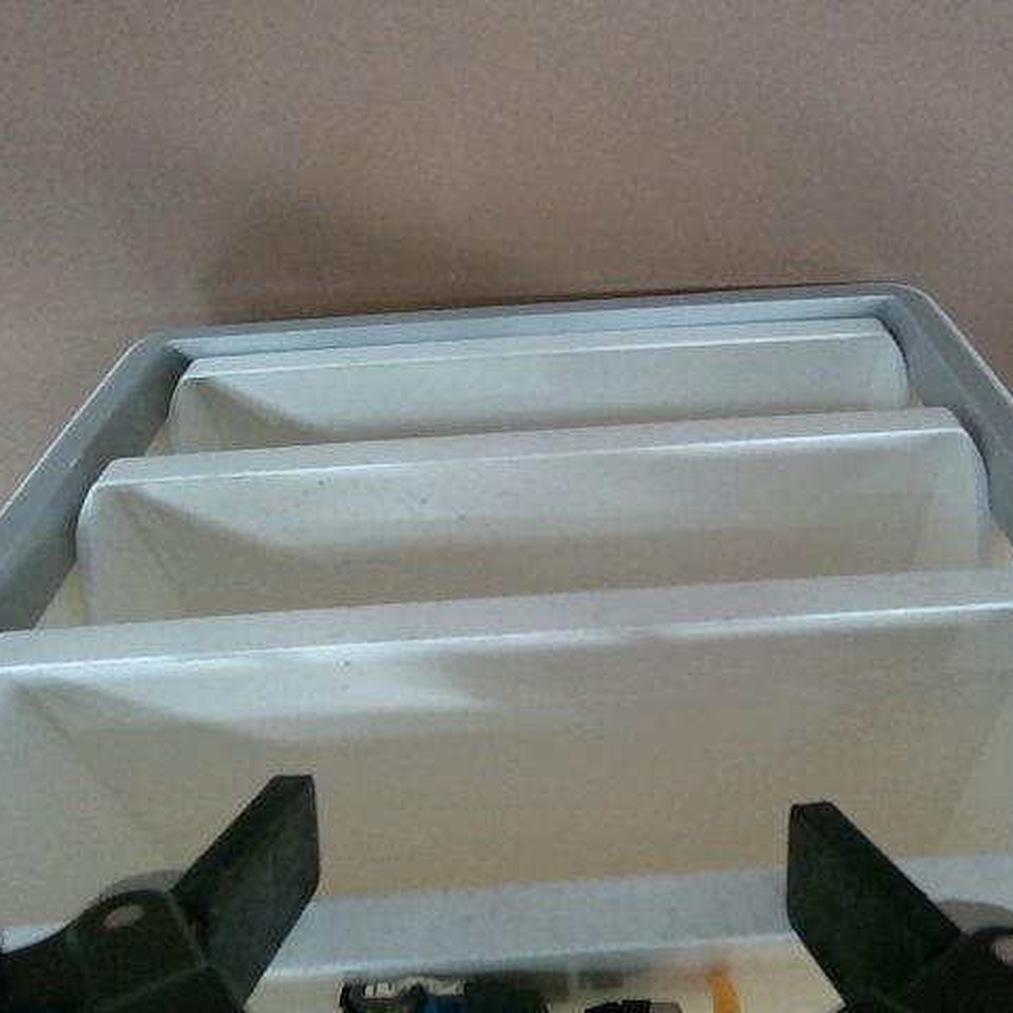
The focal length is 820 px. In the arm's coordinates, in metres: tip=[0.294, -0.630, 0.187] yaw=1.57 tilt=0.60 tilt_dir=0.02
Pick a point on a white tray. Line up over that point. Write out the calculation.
White tray: pixel (606, 507)
Spot straight below the gripper: (558, 824)
Error right in the image ≈ 0.011 m
Error up in the image ≈ -0.002 m
Image right, in the arm's axes = (cos(yaw), sin(yaw)) = (cos(1.57), sin(1.57)) = (0.001, 1.000)
Image up, in the arm's axes = (-sin(yaw), cos(yaw)) = (-1.000, 0.001)
Move = error right · image right + error up · image up = 0.011 · (0.001, 1.000) + (-0.002) · (-1.000, 0.001) = (0.002, 0.011) m
Target = tip + move = (0.294, -0.630) + (0.002, 0.011) = (0.296, -0.619) m
Length of the move = √(0.002² + 0.011²) = 0.011 m
Lined up before moving (within 0.02 m)? 0.011 < 0.02, so yes
